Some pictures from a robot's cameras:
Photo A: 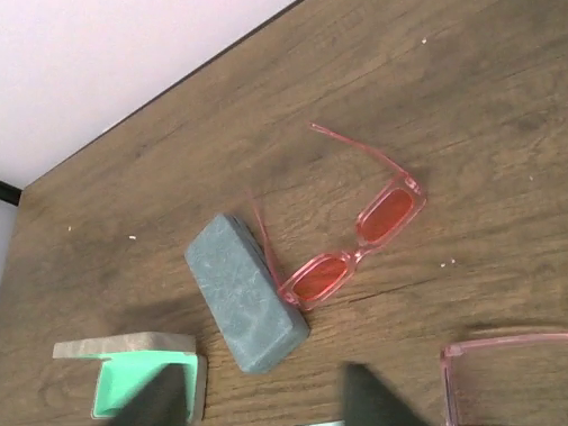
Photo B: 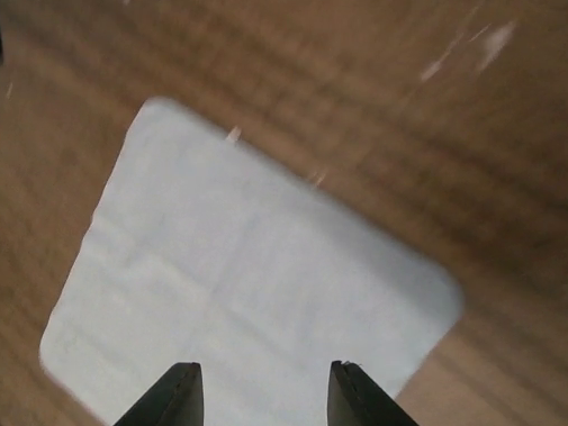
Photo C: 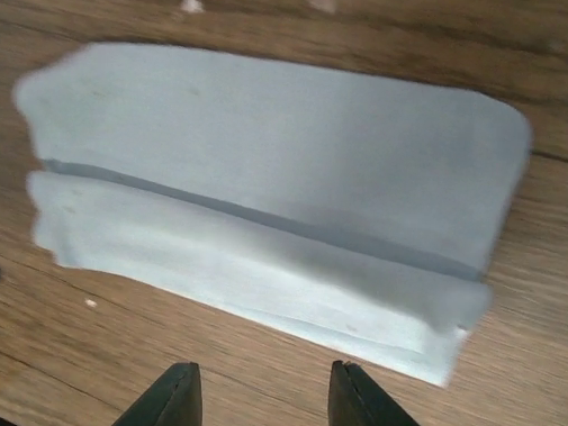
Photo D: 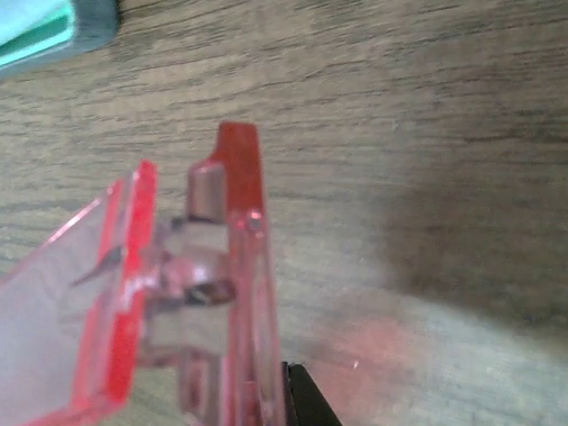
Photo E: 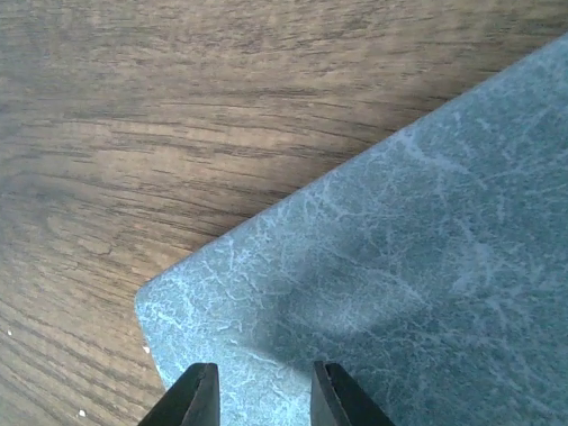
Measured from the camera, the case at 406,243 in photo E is 8.4 cm away.
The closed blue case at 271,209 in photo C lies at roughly 12.2 cm from the camera.
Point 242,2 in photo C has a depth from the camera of 10.7 cm.
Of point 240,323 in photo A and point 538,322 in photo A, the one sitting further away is point 240,323 in photo A.
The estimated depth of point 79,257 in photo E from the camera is 19.4 cm.
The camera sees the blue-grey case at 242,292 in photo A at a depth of 40.0 cm.
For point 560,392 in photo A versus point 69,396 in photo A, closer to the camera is point 560,392 in photo A.
